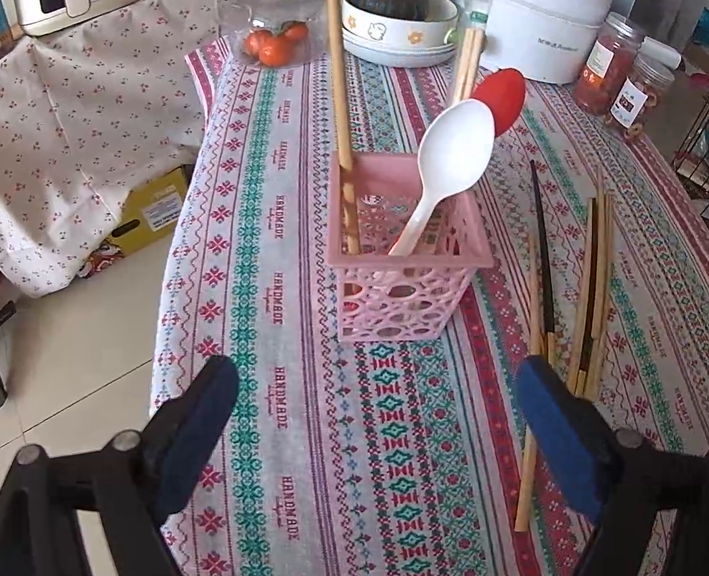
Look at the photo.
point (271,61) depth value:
15.5 inches.
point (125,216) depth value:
22.0 inches.
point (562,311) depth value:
10.6 inches.
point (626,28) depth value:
11.6 inches.
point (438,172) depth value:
7.3 inches.
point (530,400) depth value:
3.8 inches.
